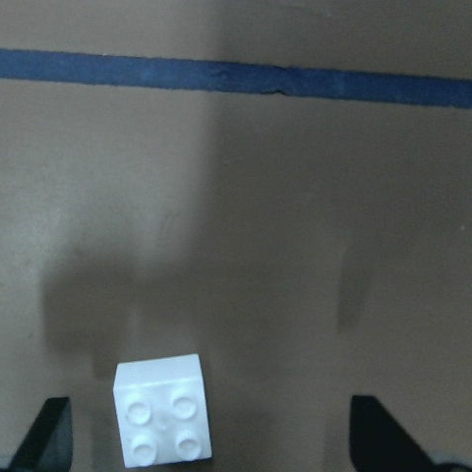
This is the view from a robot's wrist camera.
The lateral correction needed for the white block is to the left.
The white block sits 7 inches from the camera.
